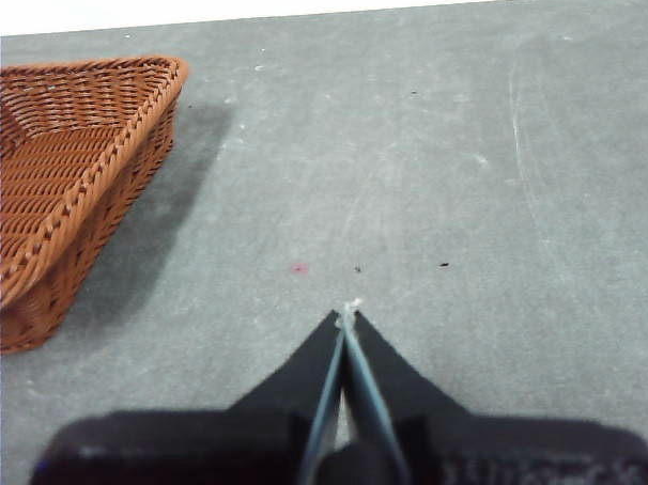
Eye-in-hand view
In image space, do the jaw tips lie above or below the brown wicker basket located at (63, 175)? The jaw tips appear below the brown wicker basket located at (63, 175) in the photo.
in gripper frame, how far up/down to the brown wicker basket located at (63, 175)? The TCP, moving up or down in the gripper's frame to center on the brown wicker basket located at (63, 175), needs to go 2.8 cm down.
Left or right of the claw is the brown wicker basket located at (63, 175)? The side of the gripper that the brown wicker basket located at (63, 175) is on is the left.
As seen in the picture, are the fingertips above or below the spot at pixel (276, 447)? The fingertips appear above the spot at pixel (276, 447) in the picture.
